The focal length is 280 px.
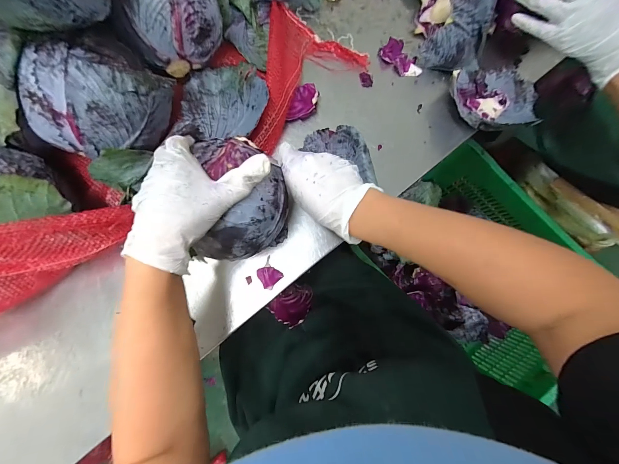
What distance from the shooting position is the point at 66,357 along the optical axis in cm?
39.5

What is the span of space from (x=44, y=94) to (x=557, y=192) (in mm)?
934

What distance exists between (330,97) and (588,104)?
45.4 cm

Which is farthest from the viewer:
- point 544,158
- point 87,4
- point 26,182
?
point 544,158

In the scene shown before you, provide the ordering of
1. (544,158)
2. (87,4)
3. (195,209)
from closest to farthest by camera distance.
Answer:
(195,209) < (87,4) < (544,158)

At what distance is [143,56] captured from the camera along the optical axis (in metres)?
0.391

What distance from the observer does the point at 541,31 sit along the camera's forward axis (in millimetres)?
388

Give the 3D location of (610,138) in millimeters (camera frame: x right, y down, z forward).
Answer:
(515, -160, 479)

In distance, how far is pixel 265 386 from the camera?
0.471 meters

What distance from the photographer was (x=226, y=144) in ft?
1.037

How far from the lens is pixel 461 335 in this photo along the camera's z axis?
811 millimetres

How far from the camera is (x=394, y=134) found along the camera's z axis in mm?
450

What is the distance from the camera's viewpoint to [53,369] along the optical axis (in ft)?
1.282

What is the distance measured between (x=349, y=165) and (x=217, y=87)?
284 mm

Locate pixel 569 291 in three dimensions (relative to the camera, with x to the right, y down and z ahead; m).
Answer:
(0.209, 0.048, 0.225)

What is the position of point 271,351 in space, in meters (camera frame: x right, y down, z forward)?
(-0.066, 0.211, 0.493)

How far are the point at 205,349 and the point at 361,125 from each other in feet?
1.367

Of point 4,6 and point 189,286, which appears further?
point 189,286

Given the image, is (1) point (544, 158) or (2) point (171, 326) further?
(1) point (544, 158)

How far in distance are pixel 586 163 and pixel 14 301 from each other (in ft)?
3.154

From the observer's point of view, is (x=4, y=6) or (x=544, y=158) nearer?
(x=4, y=6)

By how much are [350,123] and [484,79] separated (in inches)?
9.04

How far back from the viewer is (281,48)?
0.435 m
